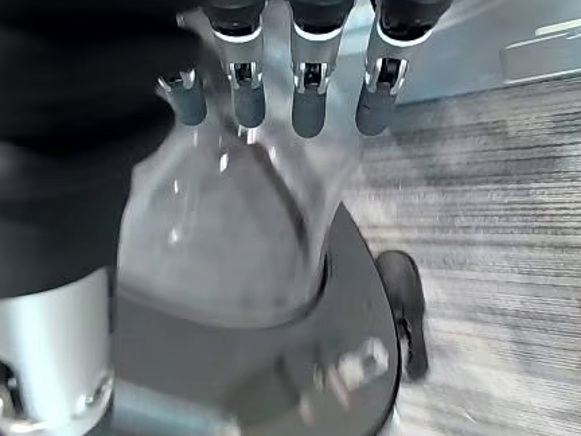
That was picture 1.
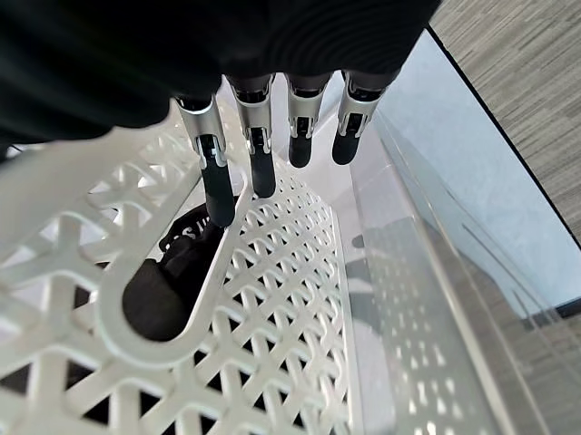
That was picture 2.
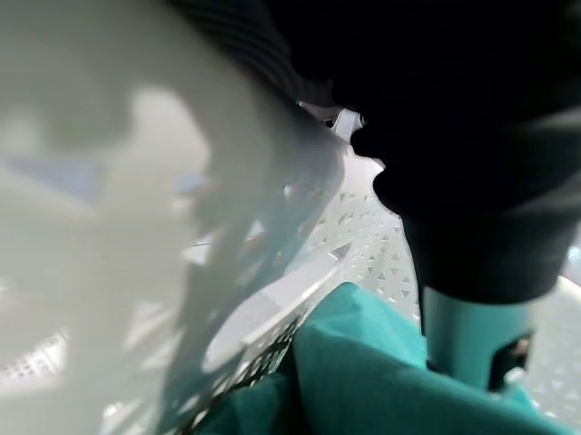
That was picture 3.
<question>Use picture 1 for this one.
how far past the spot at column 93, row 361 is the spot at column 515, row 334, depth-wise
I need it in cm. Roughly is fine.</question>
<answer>46 cm</answer>
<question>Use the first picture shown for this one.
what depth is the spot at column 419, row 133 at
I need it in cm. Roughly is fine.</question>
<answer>61 cm</answer>
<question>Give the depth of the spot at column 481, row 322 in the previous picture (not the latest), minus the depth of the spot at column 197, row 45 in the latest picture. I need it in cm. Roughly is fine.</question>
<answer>10 cm</answer>
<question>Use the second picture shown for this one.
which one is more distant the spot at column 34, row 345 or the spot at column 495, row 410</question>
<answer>the spot at column 495, row 410</answer>
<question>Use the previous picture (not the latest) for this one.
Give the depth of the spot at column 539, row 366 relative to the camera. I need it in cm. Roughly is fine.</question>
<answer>16 cm</answer>
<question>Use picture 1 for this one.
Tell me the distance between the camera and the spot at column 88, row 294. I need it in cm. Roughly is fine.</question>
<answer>7 cm</answer>
